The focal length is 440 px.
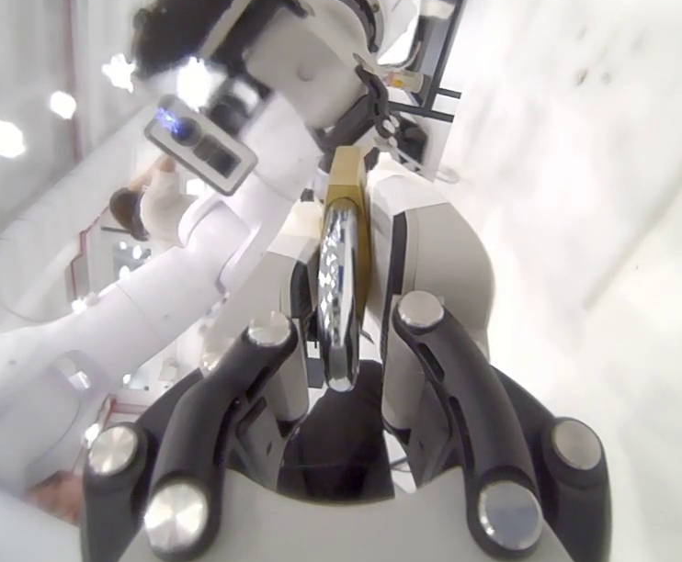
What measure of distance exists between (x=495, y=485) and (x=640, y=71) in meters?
0.258

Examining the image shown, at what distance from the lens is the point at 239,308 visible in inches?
3.81

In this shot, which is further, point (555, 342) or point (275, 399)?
point (555, 342)

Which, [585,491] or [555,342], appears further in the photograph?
[555,342]

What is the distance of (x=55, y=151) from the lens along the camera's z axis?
490.8cm

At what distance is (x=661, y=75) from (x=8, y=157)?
5.543 m

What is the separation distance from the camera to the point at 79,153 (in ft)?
17.095

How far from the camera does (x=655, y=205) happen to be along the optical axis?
21.1cm

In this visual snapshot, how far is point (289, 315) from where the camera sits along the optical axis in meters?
0.097

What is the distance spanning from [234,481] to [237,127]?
10.04 inches

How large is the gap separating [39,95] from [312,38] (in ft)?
18.271

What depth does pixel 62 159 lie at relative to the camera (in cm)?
502.4

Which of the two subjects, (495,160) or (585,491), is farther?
(495,160)

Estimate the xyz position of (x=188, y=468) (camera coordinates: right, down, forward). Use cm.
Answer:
(-2.2, 2.8, 6.9)

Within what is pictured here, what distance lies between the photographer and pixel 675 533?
193 mm

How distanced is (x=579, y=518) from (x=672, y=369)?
7.09 inches

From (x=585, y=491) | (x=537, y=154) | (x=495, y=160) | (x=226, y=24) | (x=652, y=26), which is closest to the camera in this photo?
(x=585, y=491)

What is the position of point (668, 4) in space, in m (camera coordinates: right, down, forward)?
(0.175, -0.145, 0.202)

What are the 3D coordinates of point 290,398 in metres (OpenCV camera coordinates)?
(-0.010, 0.023, 0.092)

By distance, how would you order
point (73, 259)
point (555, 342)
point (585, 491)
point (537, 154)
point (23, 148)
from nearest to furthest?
point (585, 491) → point (555, 342) → point (537, 154) → point (23, 148) → point (73, 259)

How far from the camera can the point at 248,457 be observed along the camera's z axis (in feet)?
0.260

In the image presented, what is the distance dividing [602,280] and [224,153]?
239mm

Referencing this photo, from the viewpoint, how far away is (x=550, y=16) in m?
0.309
